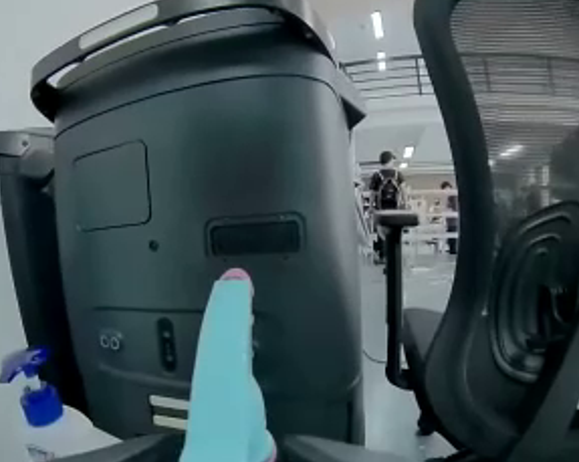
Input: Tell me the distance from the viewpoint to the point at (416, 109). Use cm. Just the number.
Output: 531.4
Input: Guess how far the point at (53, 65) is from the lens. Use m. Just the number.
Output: 0.352
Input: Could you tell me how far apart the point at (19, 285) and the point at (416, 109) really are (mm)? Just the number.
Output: 6034
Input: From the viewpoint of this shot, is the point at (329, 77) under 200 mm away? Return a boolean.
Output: False
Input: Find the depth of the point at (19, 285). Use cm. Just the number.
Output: 54.6
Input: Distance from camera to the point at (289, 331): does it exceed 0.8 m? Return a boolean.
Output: False
